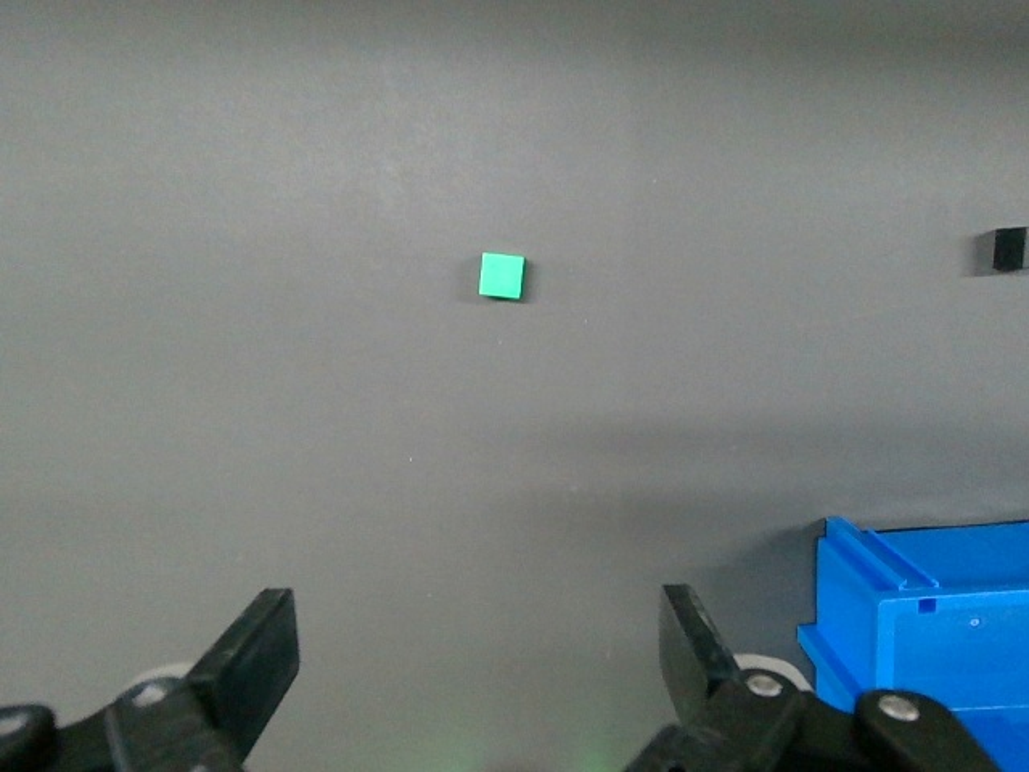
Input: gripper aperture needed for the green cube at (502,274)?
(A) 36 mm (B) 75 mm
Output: (A)
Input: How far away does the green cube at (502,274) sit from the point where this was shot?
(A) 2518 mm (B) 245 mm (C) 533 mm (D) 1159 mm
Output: (C)
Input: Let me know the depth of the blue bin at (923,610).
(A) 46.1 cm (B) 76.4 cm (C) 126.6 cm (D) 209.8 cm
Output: (A)
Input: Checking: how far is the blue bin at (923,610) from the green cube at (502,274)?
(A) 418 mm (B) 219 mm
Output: (A)
